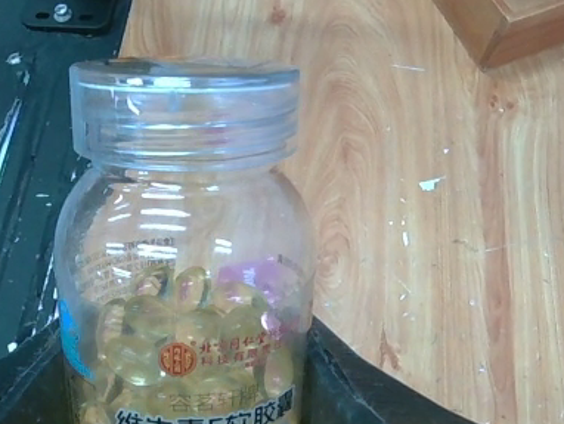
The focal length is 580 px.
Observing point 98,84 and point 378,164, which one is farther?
point 378,164

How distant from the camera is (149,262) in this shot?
0.089 meters

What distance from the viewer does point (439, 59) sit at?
1.411 feet

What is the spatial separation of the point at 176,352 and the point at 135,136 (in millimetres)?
35

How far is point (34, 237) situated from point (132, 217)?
1.001 feet

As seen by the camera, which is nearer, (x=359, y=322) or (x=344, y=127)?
(x=359, y=322)

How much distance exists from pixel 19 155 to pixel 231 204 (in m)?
0.345

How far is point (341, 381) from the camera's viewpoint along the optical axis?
0.096 meters

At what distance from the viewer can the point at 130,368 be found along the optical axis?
9.2 centimetres

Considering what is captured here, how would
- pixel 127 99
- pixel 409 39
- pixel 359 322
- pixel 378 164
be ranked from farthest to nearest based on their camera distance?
pixel 409 39 → pixel 378 164 → pixel 359 322 → pixel 127 99

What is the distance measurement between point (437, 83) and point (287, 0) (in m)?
0.131

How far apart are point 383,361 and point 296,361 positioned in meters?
0.241

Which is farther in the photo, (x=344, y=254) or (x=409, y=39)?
(x=409, y=39)

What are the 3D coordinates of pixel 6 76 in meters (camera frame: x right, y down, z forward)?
(-0.206, -0.102, 0.414)

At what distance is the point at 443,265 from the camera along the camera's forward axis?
1.185 ft

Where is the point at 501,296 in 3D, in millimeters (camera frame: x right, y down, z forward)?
(129, 51, 354)

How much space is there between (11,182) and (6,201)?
15mm

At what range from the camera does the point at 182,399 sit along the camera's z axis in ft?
0.305

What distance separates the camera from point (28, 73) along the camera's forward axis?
416 millimetres

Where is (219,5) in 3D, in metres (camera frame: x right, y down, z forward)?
(-0.049, -0.159, 0.451)

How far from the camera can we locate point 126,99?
0.277 ft

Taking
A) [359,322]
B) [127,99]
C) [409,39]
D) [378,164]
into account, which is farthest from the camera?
[409,39]

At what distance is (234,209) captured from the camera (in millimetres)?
92
